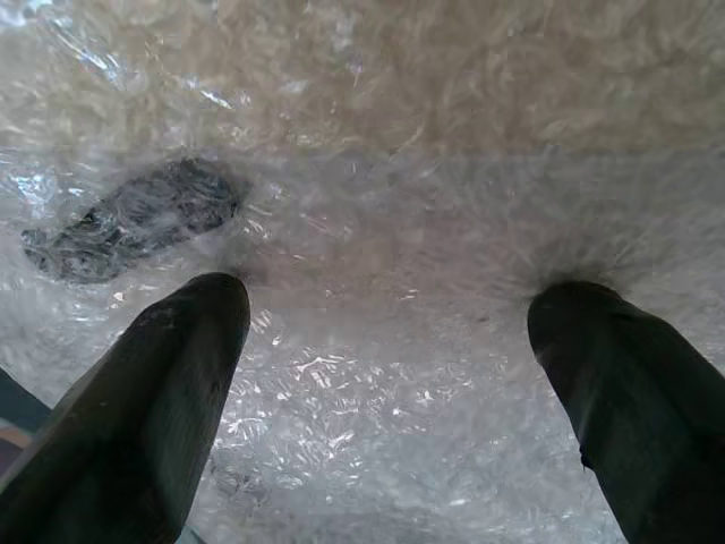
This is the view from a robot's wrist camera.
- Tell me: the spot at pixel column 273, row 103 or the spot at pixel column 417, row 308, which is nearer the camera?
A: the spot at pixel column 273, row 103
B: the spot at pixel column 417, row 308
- A: the spot at pixel column 273, row 103
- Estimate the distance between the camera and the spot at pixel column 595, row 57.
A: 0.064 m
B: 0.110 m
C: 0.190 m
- A: 0.064 m
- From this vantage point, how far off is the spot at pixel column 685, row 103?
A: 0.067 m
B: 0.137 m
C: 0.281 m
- A: 0.067 m
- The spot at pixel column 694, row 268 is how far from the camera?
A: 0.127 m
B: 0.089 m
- B: 0.089 m
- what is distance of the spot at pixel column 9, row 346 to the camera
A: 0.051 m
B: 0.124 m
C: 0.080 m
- B: 0.124 m
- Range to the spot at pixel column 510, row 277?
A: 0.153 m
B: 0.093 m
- B: 0.093 m
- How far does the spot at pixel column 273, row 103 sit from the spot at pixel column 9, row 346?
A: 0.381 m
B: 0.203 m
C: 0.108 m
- C: 0.108 m
